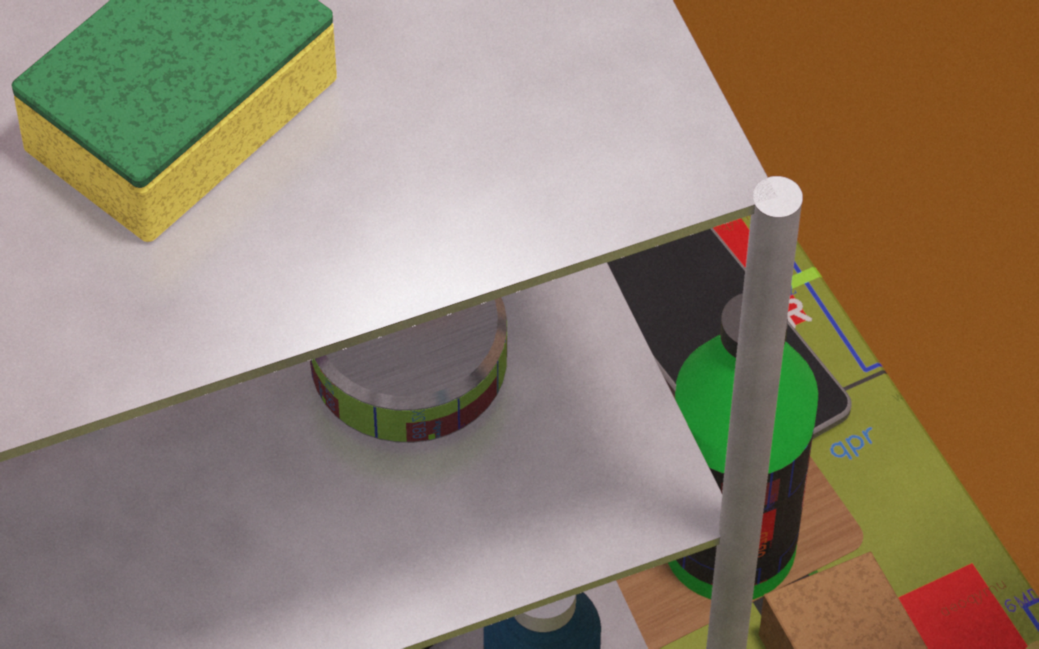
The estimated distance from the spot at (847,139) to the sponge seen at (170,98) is 1.70 meters.
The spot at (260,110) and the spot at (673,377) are 0.57 meters apart.
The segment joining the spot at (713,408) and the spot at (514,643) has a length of 0.14 meters.
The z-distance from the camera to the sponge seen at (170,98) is 1.23 meters.
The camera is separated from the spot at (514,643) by 1.59 meters.
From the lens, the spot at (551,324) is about 1.52 meters away.
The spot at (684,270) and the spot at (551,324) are 0.32 meters apart.
